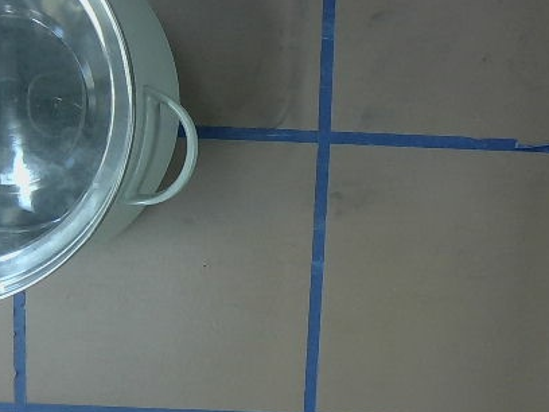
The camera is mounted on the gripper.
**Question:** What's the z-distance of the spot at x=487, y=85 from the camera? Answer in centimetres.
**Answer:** Relative to the camera, the spot at x=487, y=85 sits at a depth of 48.0 cm.

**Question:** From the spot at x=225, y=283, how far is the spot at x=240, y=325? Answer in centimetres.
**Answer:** The spot at x=225, y=283 and the spot at x=240, y=325 sit about 3.7 cm from each other.

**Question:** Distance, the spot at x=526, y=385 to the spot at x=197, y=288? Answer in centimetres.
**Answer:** The distance from the spot at x=526, y=385 to the spot at x=197, y=288 is 28.8 cm.

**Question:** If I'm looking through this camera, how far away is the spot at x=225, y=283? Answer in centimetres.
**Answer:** The spot at x=225, y=283 lies at roughly 51.6 cm from the camera.

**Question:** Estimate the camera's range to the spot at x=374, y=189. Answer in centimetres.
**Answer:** The spot at x=374, y=189 sits 49.7 cm from the camera.

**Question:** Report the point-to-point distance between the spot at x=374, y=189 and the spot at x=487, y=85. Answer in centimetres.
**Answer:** The estimated distance from the spot at x=487, y=85 to the spot at x=374, y=189 is 12.1 cm.

